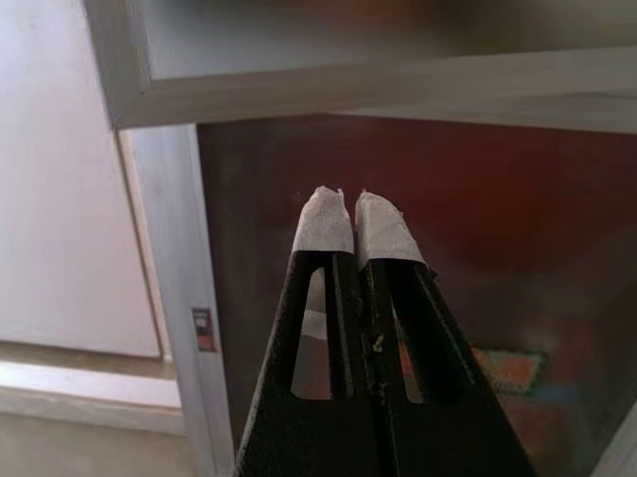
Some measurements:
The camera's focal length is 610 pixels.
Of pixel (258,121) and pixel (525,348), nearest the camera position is pixel (258,121).
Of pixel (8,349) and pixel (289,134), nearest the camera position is pixel (289,134).
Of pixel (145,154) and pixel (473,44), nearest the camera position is pixel (473,44).
